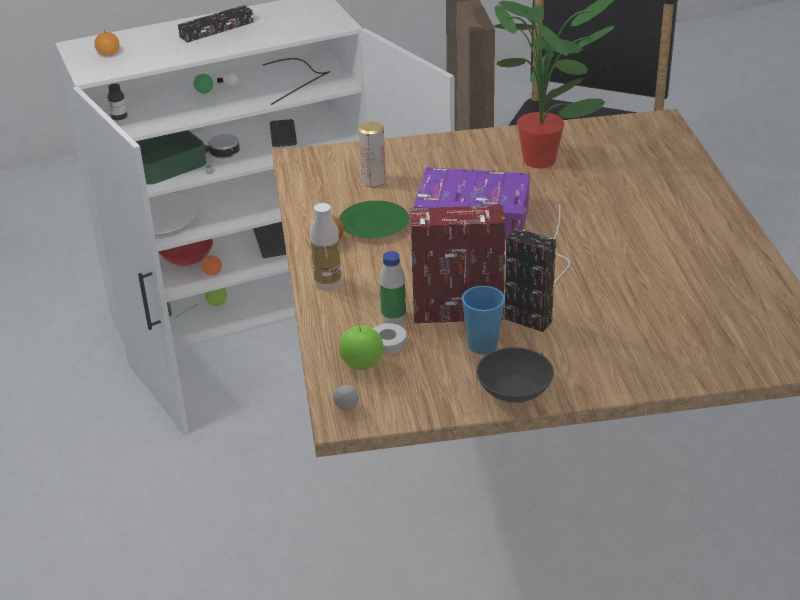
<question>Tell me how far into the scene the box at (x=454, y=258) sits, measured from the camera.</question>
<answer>2.25 m.</answer>
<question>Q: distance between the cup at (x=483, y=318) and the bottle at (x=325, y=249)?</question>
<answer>0.35 m.</answer>
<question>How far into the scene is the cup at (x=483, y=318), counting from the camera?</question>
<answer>2.19 m.</answer>
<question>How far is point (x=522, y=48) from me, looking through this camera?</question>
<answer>5.22 m.</answer>
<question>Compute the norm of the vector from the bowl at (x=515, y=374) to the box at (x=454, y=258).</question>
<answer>0.23 m.</answer>
